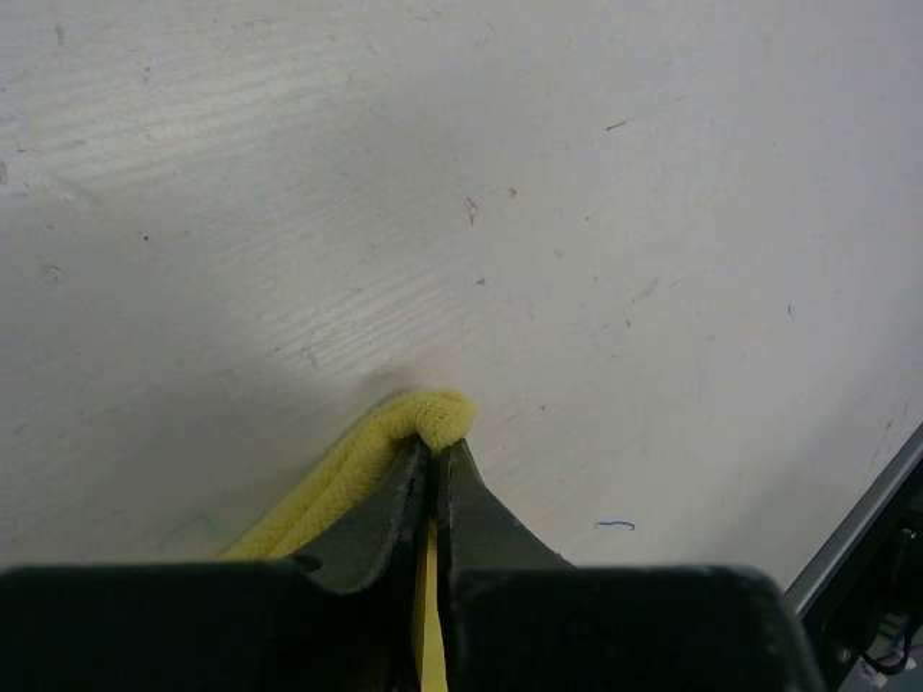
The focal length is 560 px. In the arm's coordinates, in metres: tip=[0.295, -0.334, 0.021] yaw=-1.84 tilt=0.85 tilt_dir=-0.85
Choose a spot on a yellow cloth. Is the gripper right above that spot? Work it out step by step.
Yellow cloth: at (343, 479)
Going straight down, the gripper lands at: (418, 431)
Error right in the image ≈ -0.025 m
Error up in the image ≈ -0.007 m
Image right, in the arm's axes = (cos(yaw), sin(yaw)) = (cos(-1.84), sin(-1.84)) = (-0.266, -0.964)
Image up, in the arm's axes = (-sin(yaw), cos(yaw)) = (0.964, -0.266)
Move = error right · image right + error up · image up = -0.025 · (-0.266, -0.964) + (-0.007) · (0.964, -0.266) = (0.000, 0.026) m
New position = tip + move = (0.295, -0.334) + (0.000, 0.026) = (0.295, -0.308) m
Distance to move = √(0.000² + 0.026²) = 0.026 m
Lined up (within 0.02 m)? 0.026 ≥ 0.02, so no
